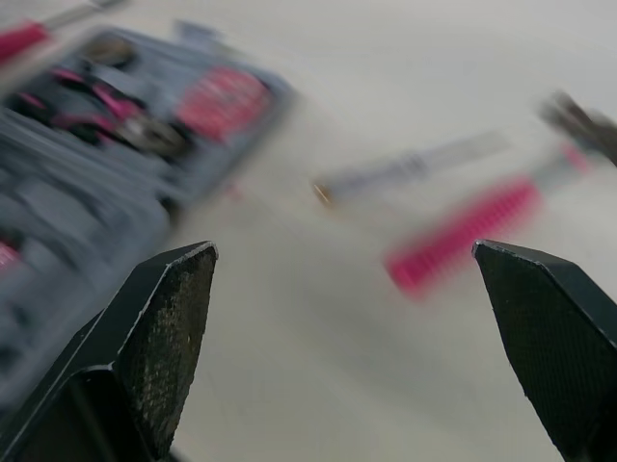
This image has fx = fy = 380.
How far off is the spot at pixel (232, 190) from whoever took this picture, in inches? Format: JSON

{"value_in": 9.2}

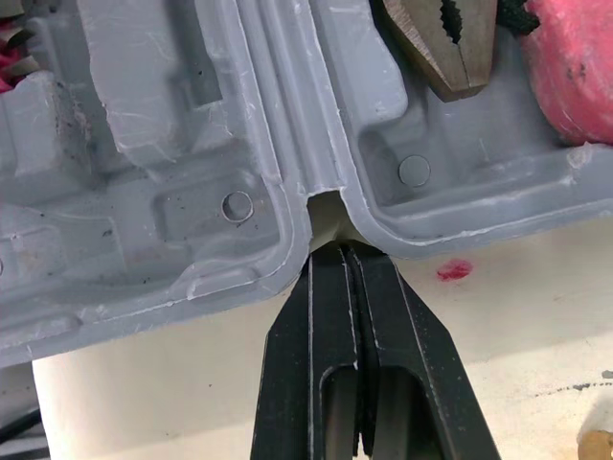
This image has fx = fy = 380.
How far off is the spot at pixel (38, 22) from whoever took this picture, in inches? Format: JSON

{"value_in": 4.8}

